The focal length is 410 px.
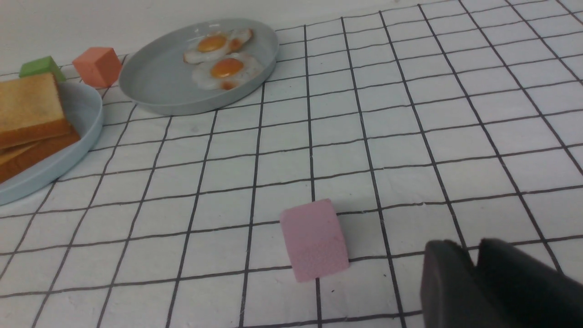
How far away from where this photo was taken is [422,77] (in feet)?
1.360

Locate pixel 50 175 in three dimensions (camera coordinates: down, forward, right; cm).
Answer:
(0.3, 38.1, -22.9)

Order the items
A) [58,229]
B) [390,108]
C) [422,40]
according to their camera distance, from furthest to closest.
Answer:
[422,40], [390,108], [58,229]

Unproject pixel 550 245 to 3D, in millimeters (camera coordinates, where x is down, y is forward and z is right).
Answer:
(46, 259, 156)

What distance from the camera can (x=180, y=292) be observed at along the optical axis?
27.8 cm

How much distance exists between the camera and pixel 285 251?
288 millimetres

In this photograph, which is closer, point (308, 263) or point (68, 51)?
point (308, 263)

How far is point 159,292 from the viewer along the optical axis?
0.282 m

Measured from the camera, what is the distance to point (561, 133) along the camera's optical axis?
32.7 centimetres

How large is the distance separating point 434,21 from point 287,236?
367 millimetres

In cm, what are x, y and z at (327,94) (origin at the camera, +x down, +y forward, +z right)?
(-7.9, 42.2, 2.8)

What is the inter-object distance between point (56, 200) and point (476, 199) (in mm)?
350

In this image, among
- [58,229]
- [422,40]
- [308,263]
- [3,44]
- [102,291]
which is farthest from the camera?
[3,44]

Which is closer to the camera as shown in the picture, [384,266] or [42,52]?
[384,266]

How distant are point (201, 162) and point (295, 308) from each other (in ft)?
0.572

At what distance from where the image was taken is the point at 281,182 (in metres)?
0.339

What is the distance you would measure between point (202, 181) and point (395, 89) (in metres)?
0.205

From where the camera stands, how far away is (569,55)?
1.312 feet

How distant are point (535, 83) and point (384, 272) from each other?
24.3cm

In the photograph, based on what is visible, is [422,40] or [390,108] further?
[422,40]

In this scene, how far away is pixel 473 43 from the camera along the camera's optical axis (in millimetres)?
444

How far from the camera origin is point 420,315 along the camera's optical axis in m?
0.240

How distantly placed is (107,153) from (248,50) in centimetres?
20.5
